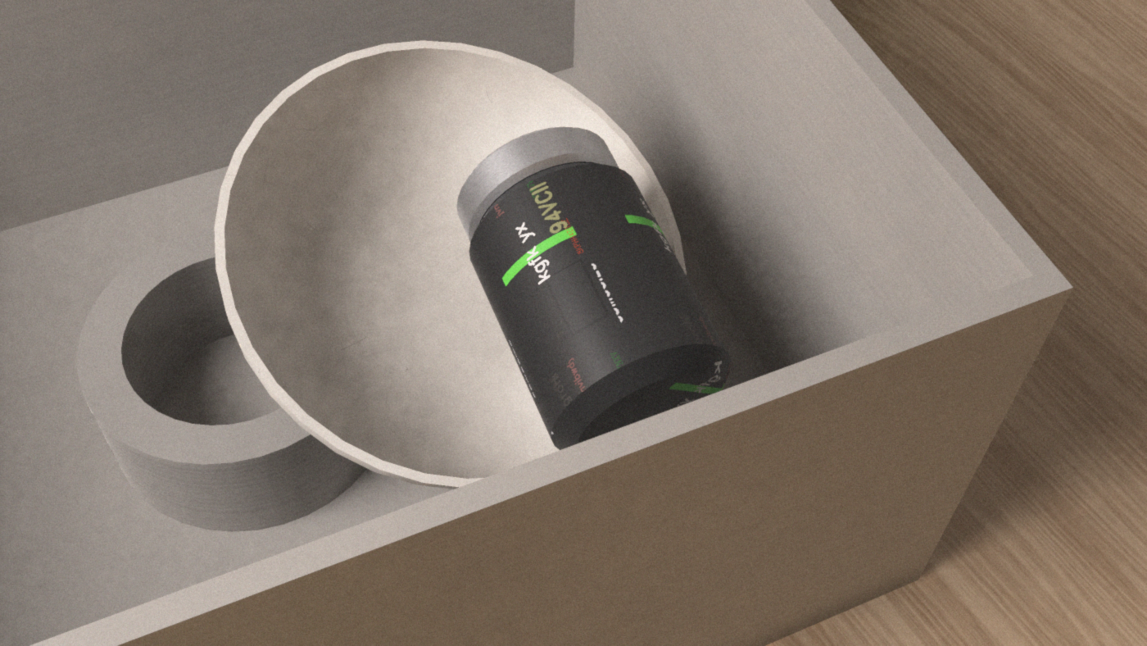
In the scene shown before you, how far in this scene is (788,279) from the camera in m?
0.468

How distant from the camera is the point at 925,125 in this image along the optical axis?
0.362 m

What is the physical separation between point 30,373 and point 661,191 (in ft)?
0.850

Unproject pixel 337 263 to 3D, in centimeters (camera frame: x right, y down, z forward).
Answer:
(-8.4, -2.1, 45.8)

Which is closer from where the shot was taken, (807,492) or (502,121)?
(807,492)

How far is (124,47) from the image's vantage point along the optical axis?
1.663ft

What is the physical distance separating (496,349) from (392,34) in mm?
170

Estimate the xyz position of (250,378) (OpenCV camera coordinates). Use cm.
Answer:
(-12.8, 2.2, 50.7)

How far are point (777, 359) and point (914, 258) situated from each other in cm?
12.6

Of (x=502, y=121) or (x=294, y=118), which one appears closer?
(x=294, y=118)

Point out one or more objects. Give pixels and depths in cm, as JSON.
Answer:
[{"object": "bowl", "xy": [392, 255], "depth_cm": 46.6}]

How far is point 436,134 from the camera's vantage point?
474 millimetres

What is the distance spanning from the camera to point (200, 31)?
1.692 feet

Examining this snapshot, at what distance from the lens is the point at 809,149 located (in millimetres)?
422

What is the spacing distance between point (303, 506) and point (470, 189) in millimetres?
138

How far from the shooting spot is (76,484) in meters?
0.478

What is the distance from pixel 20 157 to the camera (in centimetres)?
52.6

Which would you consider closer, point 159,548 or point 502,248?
point 502,248
